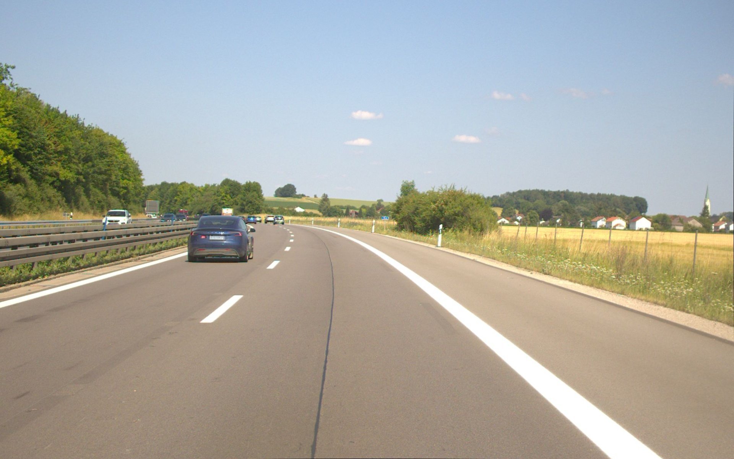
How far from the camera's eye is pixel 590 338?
52.2 ft

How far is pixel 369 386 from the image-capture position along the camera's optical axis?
11.4m

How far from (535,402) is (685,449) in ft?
6.89

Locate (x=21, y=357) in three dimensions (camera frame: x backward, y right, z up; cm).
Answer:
(-1362, -357, -136)

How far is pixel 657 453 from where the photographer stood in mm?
8321

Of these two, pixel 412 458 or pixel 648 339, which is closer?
pixel 412 458

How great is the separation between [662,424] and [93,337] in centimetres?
832

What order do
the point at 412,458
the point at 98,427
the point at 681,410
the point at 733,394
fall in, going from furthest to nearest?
the point at 733,394
the point at 681,410
the point at 98,427
the point at 412,458

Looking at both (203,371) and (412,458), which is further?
(203,371)

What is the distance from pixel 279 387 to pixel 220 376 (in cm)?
90

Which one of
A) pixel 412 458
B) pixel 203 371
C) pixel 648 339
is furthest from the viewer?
pixel 648 339

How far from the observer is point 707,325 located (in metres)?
18.0

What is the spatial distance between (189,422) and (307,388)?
1.94 metres

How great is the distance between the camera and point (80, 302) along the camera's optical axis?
21.4 meters

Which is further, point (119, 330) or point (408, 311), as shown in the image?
point (408, 311)

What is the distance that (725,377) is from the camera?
12159 millimetres

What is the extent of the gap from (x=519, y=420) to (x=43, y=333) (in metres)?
8.37

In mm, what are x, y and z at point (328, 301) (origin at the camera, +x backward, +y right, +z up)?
(-21983, -607, -1280)

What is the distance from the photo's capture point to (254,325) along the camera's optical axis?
57.8 feet

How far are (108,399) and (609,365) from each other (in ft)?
16.9

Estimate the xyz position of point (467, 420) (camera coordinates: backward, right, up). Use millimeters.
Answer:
(-9552, 752, -1415)

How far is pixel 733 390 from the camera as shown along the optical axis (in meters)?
11.2

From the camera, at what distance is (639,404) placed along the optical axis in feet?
34.2
